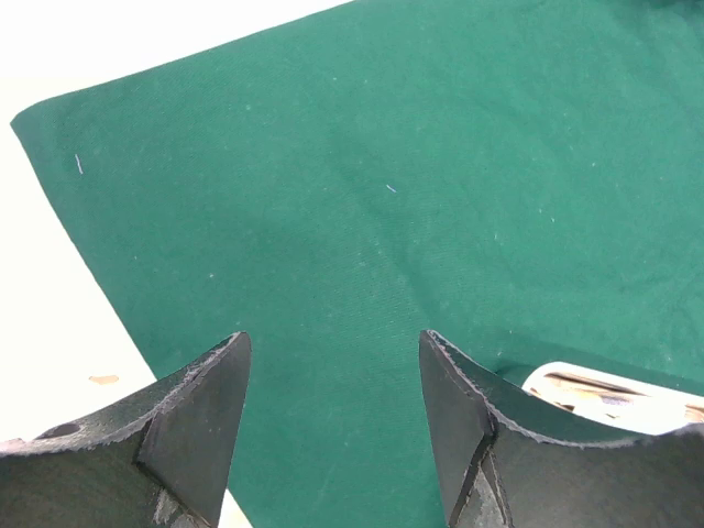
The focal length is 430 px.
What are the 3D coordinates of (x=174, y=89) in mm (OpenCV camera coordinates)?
(-105, -101, 241)

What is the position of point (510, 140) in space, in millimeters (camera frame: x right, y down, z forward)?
(110, -92, 310)

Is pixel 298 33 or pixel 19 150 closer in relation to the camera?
pixel 19 150

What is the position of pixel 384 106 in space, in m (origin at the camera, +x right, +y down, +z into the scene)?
(0.017, -0.106, 0.281)

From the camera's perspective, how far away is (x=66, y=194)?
0.219 meters

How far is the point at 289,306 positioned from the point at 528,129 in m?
0.218

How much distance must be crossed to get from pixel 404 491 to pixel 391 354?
0.267ft

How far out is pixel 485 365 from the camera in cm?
28.2

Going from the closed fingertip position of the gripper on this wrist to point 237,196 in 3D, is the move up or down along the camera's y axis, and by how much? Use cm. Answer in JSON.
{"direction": "up", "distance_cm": 6.5}

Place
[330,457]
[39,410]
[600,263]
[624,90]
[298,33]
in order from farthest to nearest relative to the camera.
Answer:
1. [624,90]
2. [600,263]
3. [298,33]
4. [330,457]
5. [39,410]

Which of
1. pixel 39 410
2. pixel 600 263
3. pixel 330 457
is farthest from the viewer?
pixel 600 263

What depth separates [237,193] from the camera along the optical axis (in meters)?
0.245

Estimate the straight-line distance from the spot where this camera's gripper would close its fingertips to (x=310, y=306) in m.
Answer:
0.105

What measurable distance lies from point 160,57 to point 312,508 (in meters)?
0.269

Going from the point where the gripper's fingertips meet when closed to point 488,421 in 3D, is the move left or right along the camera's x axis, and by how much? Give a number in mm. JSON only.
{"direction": "right", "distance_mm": 31}

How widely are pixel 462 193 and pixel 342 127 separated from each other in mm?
92

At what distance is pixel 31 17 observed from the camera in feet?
0.735

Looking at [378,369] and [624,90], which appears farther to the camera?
[624,90]

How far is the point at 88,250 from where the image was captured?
0.719 ft

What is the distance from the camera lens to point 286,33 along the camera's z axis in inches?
10.48

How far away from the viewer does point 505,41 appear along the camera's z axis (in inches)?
12.55

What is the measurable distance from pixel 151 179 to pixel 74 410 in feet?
0.406

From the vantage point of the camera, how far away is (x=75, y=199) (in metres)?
0.220

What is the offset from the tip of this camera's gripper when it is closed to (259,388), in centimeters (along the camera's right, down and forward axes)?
(-4.7, 4.3, 8.9)

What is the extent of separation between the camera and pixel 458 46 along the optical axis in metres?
0.305

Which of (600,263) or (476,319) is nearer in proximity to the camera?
(476,319)

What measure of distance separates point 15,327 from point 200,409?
6.68 inches
